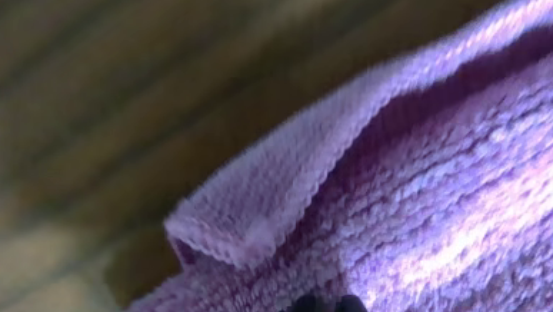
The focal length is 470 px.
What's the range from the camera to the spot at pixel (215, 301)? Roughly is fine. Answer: Close to 0.09 m.
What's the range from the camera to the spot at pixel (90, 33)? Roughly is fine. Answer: Close to 0.10 m.
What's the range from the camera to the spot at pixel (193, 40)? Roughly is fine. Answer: Close to 0.10 m.
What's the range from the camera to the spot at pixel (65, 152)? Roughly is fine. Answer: Close to 0.11 m.
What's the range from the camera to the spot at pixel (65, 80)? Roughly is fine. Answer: Close to 0.11 m.
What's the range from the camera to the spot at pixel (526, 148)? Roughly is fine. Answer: Close to 0.09 m.
